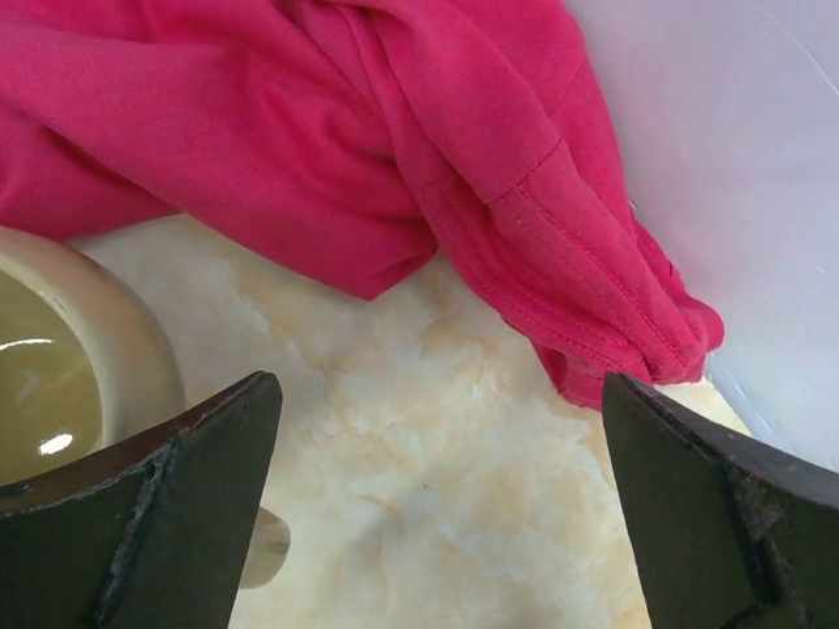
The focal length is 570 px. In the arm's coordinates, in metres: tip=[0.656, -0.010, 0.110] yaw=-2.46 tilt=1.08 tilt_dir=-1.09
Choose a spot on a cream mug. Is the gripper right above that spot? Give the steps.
Cream mug: pixel (25, 363)
Spot straight below the gripper: (367, 396)
Gap right in the picture ≈ -0.118 m
Gap up in the picture ≈ 0.009 m
Picture right, in the arm's axes = (cos(yaw), sin(yaw)) = (cos(-2.46), sin(-2.46)) = (-0.777, -0.630)
Picture up, in the arm's axes = (-sin(yaw), cos(yaw)) = (0.630, -0.777)
Move = gap right × picture right + gap up × picture up = -0.118 × (-0.777, -0.630) + 0.009 × (0.630, -0.777) = (0.097, 0.067) m
Goal = tip + move = (0.656, -0.010) + (0.097, 0.067) = (0.753, 0.057) m
Distance to move = √(0.097² + 0.067²) = 0.118 m
Lined up (within 0.02 m)? 0.118 ≥ 0.02, so no
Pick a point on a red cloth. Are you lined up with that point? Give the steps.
Red cloth: pixel (365, 130)
Spot straight below the gripper: (367, 396)
Gap right in the picture ≈ -0.012 m
Gap up in the picture ≈ 0.093 m
Picture right, in the arm's axes = (cos(yaw), sin(yaw)) = (cos(-2.46), sin(-2.46)) = (-0.777, -0.630)
Picture up, in the arm's axes = (-sin(yaw), cos(yaw)) = (0.630, -0.777)
Move = gap right × picture right + gap up × picture up = -0.012 × (-0.777, -0.630) + 0.093 × (0.630, -0.777) = (0.068, -0.065) m
Goal = tip + move = (0.656, -0.010) + (0.068, -0.065) = (0.724, -0.075) m
Distance to move = √(0.068² + (-0.065)²) = 0.094 m
Lined up (within 0.02 m)? 0.094 ≥ 0.02, so no
